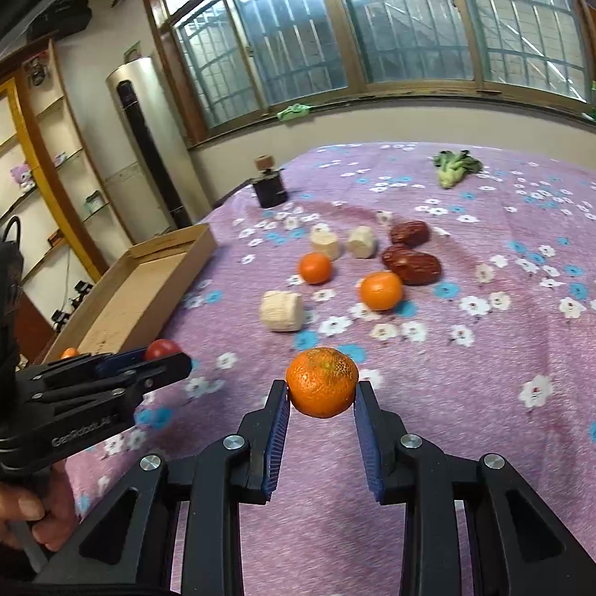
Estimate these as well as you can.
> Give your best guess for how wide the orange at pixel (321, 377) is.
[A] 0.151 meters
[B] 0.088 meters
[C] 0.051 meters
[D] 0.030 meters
D
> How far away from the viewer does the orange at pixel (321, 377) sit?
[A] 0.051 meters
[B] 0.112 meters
B
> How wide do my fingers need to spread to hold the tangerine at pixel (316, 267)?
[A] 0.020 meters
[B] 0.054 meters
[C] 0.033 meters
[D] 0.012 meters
C
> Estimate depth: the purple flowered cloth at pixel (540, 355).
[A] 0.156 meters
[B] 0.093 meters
A
